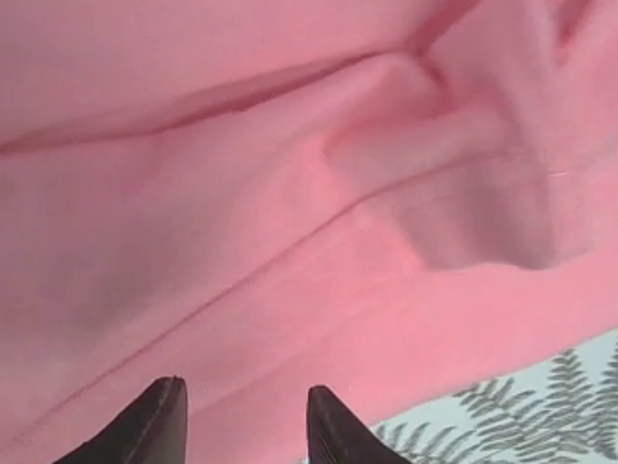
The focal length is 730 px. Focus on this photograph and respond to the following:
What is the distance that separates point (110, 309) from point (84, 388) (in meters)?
0.03

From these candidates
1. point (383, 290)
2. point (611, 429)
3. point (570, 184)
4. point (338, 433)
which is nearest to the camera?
point (338, 433)

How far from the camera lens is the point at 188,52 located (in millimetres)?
153

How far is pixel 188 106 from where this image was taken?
0.16 meters

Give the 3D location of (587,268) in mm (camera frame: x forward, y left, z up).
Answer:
(206, -76, -10)

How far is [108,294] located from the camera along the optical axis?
16.9 cm

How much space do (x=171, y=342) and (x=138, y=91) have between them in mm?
62

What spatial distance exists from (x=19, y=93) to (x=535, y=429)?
19.2cm

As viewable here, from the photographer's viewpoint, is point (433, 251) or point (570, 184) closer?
point (570, 184)

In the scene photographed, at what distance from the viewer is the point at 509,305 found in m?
0.20

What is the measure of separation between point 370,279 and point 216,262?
0.04 m

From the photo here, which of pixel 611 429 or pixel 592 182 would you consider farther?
pixel 611 429

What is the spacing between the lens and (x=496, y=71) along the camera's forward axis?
14.4cm

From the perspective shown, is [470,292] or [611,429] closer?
[470,292]

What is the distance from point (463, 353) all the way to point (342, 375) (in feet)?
0.11

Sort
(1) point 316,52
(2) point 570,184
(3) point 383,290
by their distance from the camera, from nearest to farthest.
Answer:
1. (2) point 570,184
2. (1) point 316,52
3. (3) point 383,290

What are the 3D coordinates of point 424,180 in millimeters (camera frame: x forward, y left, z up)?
(160, -24, 11)

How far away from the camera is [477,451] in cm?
24.6

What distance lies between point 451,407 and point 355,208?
9.2 centimetres

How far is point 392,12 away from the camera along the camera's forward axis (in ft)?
0.53

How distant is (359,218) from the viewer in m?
0.17

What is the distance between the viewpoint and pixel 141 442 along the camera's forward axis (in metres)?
0.10

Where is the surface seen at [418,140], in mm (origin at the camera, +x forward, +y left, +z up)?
(156, -22, 19)
